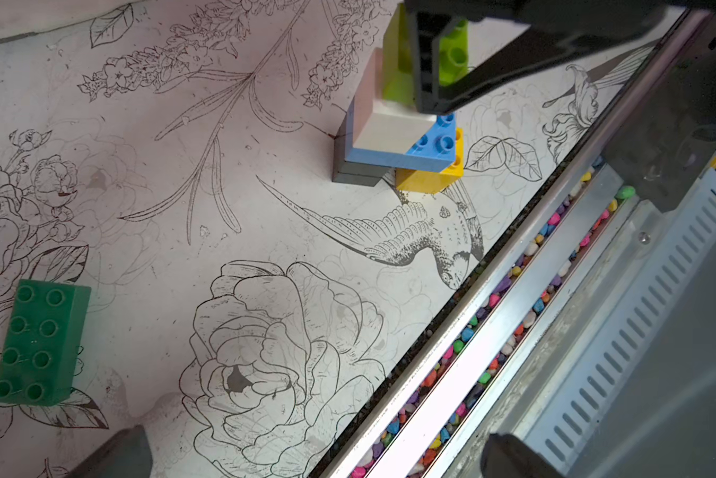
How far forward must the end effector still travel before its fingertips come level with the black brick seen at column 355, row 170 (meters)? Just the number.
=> 0.169
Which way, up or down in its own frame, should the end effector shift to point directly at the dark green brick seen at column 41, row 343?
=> down
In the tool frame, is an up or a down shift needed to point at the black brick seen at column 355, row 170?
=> up
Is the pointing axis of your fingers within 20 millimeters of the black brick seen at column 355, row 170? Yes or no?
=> no
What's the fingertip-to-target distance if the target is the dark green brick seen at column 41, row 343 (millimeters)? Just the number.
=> 186
